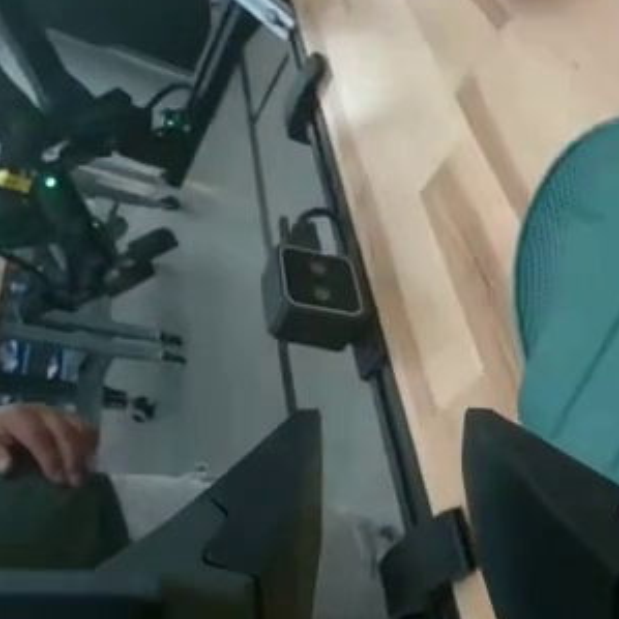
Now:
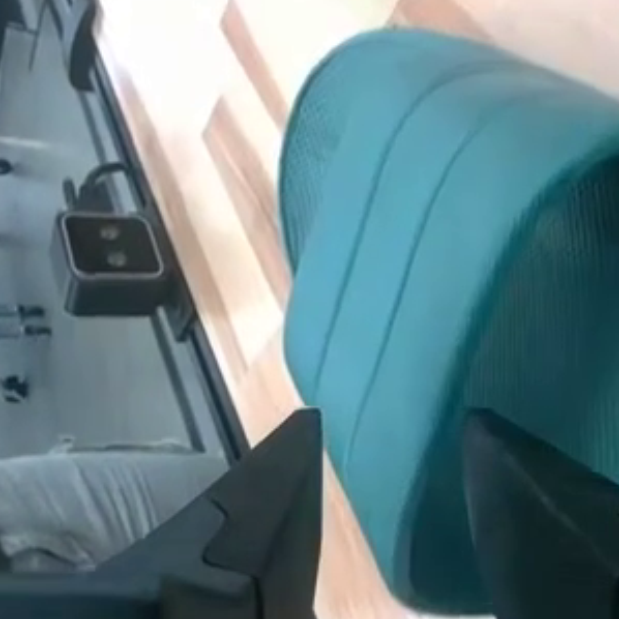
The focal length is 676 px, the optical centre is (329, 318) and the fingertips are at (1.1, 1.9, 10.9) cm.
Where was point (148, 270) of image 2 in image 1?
[347, 308]
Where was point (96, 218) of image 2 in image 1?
[309, 253]
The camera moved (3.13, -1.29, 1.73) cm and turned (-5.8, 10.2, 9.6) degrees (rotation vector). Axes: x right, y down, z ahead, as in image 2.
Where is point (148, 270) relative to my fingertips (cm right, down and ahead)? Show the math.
Match in image 1: (347, 308)
Lens distortion: small
Without the rotation = (347, 308) rotated by (5.8, -10.2, -9.6) degrees = (218, 246)
Shift in x = 218 - 148 = 70 px
Pixels from centre = 218 - 329 = -111 px
Depth = (focal length × move right - pixels from centre × move ahead) / shift = (676 × 3.13 - (-111) × 1.73) / 70 = (2115.88 - (-192.03)) / 70 = 2307.91 / 70 = 33.0 cm
Right of the camera = (x - centre x) × depth / focal length = (148 - 329) × 33.0 / 676 = -8.8 cm
Down from the camera = (y - centre y) × depth / focal length = (270 - 318) × 33.0 / 676 = -2.3 cm
Offset = (right, down, depth) - fingertips = (-8.8, -2.3, 33.0) - (1.1, 1.9, 10.9) = (-9.9, -4.2, 22.1) cm
Between the fingers? no
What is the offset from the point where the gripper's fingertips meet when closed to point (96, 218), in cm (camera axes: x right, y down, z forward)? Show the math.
Match in image 1: (309, 253)
Lens distortion: small
Without the rotation = (309, 253) rotated by (5.8, -10.2, -9.6) degrees = (169, 196)
Shift in x = 169 - 96 = 73 px
Pixels from centre = 169 - 329 = -160 px
Depth = (focal length × move right - pixels from centre × move ahead) / shift = (676 × 3.13 - (-160) × 1.73) / 73 = (2115.88 - (-276.8)) / 73 = 2392.68 / 73 = 32.8 cm
Right of the camera = (x - centre x) × depth / focal length = (96 - 329) × 32.8 / 676 = -11.3 cm
Down from the camera = (y - centre y) × depth / focal length = (218 - 318) × 32.8 / 676 = -4.9 cm
Offset = (right, down, depth) - fingertips = (-11.3, -4.9, 32.8) - (1.1, 1.9, 10.9) = (-12.4, -6.8, 21.9) cm
Between the fingers? no
